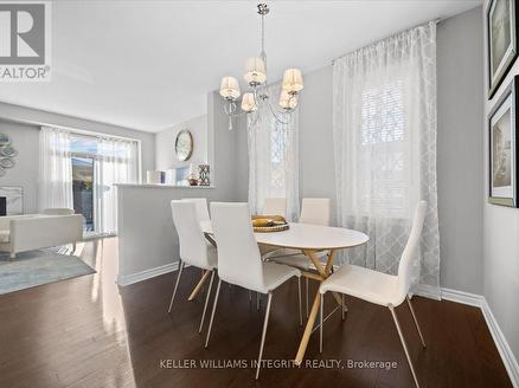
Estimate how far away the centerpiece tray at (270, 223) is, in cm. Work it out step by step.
Endpoints: (251, 223), (288, 223)
Physical size ≈ 30.8 cm
Size in pixels = 288 − 251 = 37 px
Focal length ≈ 230 px
Distance from the camera = focal length × physical size ÷ size in pixels = 230 × 30.8 ÷ 37 = 191.5 cm
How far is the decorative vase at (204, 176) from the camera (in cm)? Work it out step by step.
Endpoints: (204, 164), (204, 185)
Physical size ≈ 33.5 cm
Size in pixels = 185 − 164 = 21 px
Distance from the camera = focal length × physical size ÷ size in pixels = 230 × 33.5 ÷ 21 = 366.9 cm
